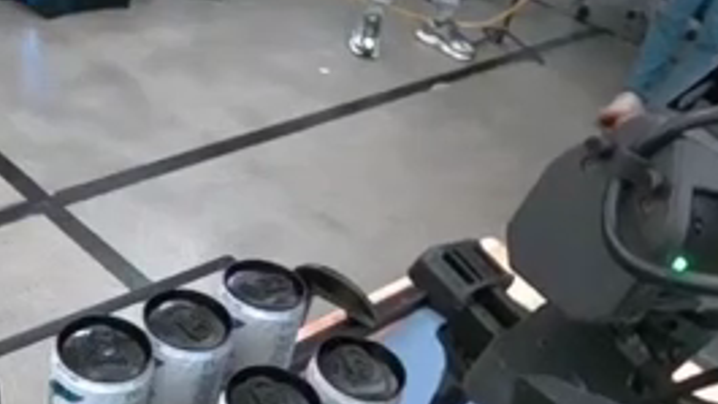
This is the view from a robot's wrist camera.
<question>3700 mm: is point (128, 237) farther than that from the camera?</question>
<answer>no</answer>
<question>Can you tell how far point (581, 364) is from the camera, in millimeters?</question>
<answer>Looks like 384 mm.</answer>
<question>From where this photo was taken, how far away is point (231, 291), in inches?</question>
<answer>Approximately 20.6 in.</answer>
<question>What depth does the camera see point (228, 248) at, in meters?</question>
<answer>The camera is 2.312 m from point (228, 248).</answer>
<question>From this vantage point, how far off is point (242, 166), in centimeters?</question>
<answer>Estimated at 269.0 cm.</answer>
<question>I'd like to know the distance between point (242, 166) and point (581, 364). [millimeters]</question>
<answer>Looks like 2357 mm.</answer>
